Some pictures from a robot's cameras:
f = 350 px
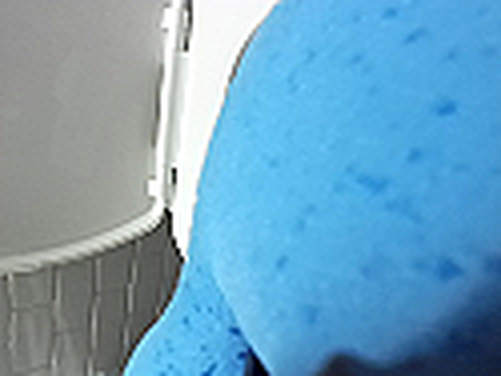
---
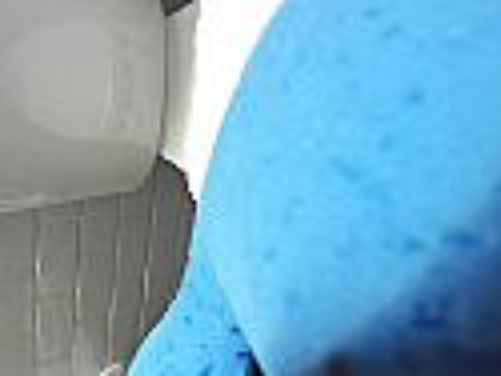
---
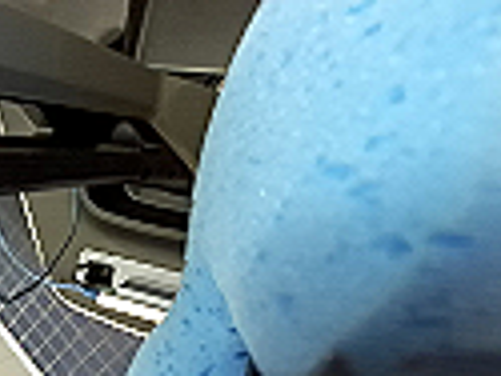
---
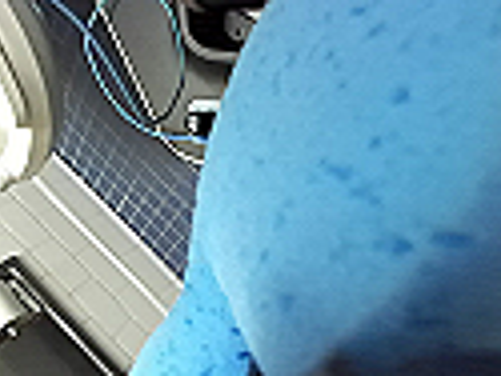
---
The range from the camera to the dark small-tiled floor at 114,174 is 41.2in.
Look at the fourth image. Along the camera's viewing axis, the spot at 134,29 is 17.8in out.
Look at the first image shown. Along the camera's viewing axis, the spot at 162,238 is 32.3in out.
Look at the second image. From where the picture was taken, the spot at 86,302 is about 30.5in away.
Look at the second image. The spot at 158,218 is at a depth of 32.8in.
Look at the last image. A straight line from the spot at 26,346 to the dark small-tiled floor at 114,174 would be 20.1in long.
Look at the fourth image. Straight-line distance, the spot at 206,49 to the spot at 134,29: 5.2in.
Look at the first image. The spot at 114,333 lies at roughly 33.0in from the camera.
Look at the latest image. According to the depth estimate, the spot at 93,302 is 38.3in from the camera.
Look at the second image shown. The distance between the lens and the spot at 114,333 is 33.4in.
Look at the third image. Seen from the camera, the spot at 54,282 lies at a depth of 17.6in.
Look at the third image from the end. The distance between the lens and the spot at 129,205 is 30.5in.
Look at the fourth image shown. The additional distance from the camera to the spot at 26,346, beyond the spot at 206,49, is 18.1in.
